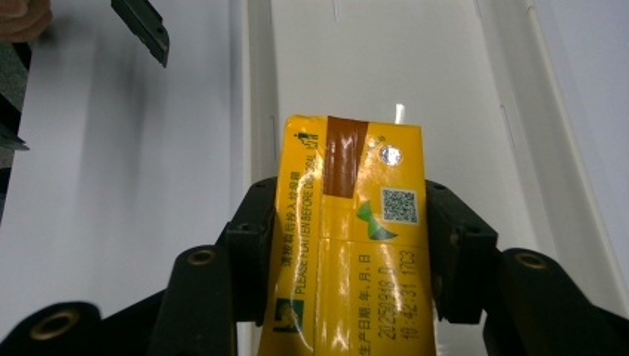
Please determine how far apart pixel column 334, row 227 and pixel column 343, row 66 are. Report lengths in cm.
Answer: about 20.5 centimeters
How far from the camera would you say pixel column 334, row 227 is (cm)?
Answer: about 8.3 centimeters
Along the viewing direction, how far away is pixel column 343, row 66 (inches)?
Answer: about 10.2 inches
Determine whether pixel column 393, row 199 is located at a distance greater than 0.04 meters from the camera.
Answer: yes
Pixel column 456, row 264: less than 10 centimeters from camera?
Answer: yes
